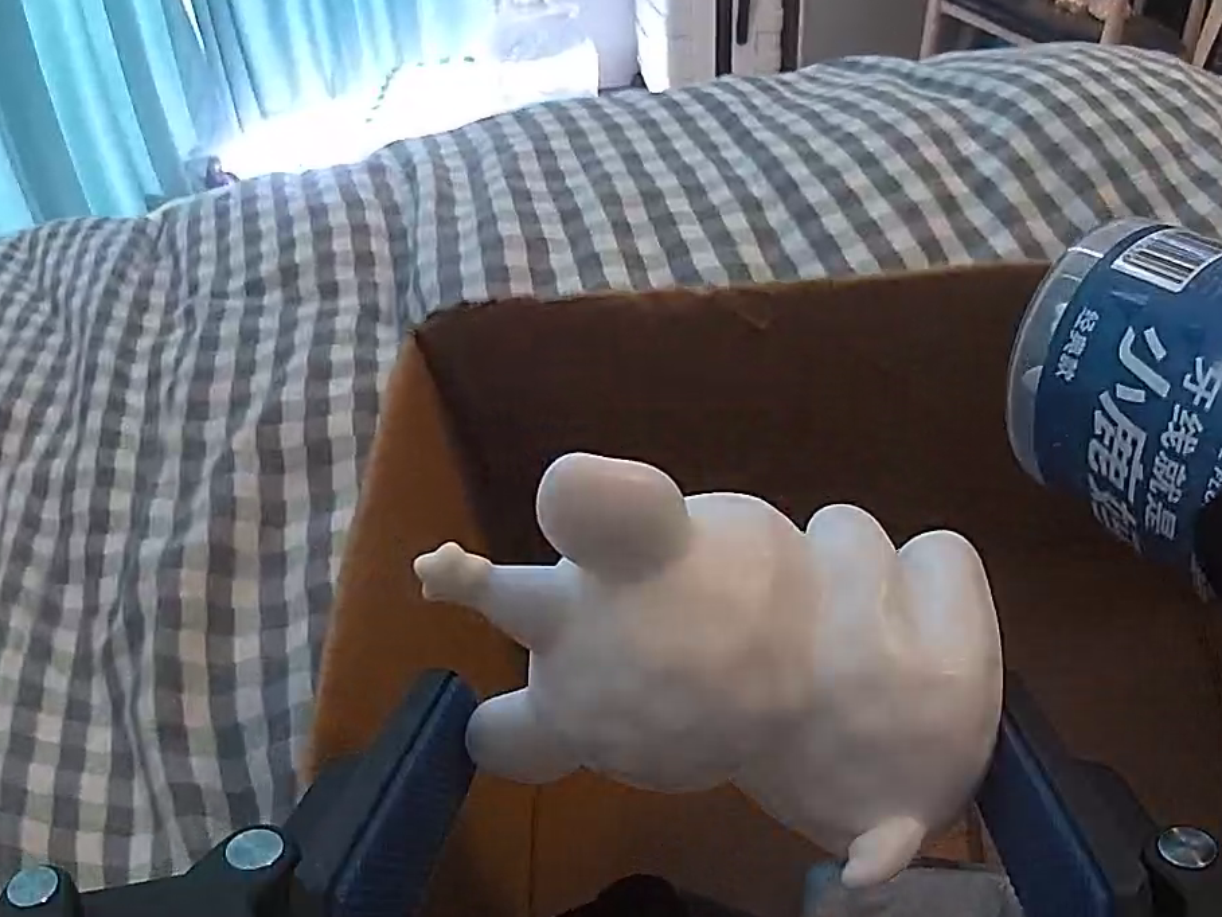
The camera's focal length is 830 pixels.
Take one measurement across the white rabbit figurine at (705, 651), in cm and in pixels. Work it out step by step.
True size ≈ 3.9 cm
Edges: (668, 793), (746, 495)
Size in pixels = sqrt((746 - 668)^2 + (793 - 495)^2) = 308 px
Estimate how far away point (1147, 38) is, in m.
1.34
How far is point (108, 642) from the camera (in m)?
0.22
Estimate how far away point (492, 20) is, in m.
1.50
